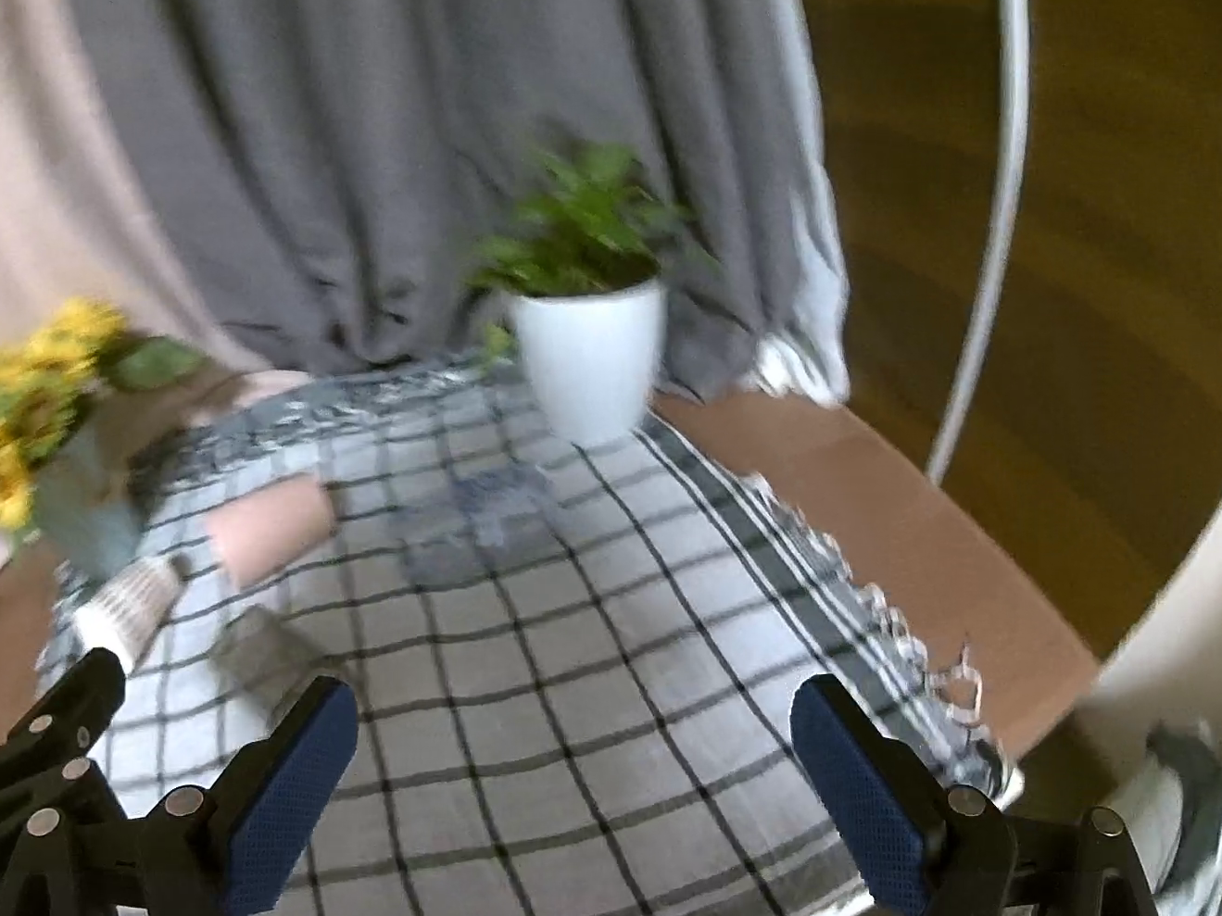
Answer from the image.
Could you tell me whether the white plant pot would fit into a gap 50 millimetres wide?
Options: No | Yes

No

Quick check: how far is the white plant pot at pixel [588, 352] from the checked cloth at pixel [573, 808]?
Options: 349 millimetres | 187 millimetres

349 millimetres

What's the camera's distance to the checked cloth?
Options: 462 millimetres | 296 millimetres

296 millimetres

